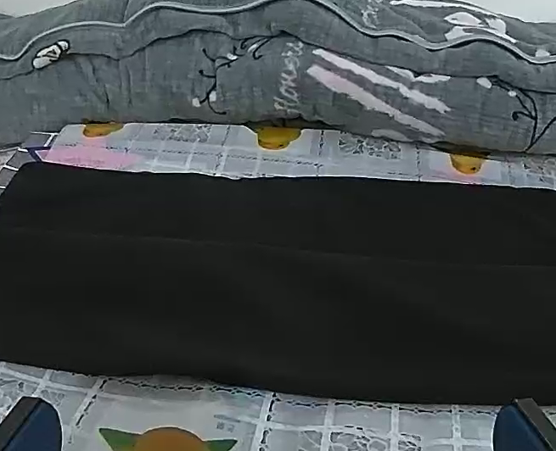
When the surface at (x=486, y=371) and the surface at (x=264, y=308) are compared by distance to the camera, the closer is the surface at (x=486, y=371).
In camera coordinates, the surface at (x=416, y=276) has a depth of 0.403 meters.
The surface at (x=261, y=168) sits 0.633 meters from the camera.
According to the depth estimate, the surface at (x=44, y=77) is 0.706 meters from the camera.
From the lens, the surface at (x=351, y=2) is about 0.693 meters away.
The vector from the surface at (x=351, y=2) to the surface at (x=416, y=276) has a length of 0.462 meters.
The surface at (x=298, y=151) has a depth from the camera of 0.652 meters.
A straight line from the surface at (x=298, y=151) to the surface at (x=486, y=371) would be 0.391 meters long.
